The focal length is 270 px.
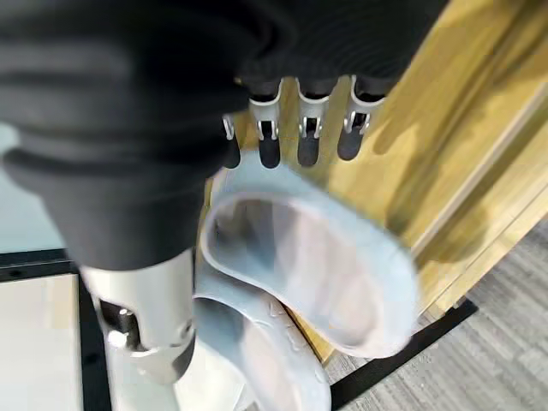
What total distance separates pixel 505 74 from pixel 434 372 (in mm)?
652

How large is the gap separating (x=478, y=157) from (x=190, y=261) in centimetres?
14.1

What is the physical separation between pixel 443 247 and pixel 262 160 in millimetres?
144

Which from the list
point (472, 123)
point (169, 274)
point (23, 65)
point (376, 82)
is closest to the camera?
point (23, 65)

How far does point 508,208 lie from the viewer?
0.164 m

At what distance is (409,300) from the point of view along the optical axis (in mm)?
147

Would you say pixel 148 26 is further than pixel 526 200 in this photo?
No

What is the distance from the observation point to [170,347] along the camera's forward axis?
7.1cm

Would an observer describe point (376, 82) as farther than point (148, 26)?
Yes

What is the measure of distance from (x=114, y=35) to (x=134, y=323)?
0.056m

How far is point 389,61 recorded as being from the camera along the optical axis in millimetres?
63

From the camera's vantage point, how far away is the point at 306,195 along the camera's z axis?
179 mm

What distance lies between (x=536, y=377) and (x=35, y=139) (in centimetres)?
70.2

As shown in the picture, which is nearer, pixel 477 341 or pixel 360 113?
pixel 360 113

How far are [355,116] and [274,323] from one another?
17.9 centimetres

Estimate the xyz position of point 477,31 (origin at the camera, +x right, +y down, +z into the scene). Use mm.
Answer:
(95, -83, 115)

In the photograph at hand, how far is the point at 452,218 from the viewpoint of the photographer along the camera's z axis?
0.161 meters

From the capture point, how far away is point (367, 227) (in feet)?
0.525

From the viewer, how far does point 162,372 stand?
0.076 meters

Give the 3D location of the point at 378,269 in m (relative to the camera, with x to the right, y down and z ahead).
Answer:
(0.067, 0.029, 0.154)

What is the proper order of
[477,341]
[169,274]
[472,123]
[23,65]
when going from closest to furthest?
[23,65] < [169,274] < [472,123] < [477,341]

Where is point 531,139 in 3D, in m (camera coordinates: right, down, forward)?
(0.129, -0.039, 0.125)

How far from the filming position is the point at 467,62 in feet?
0.393
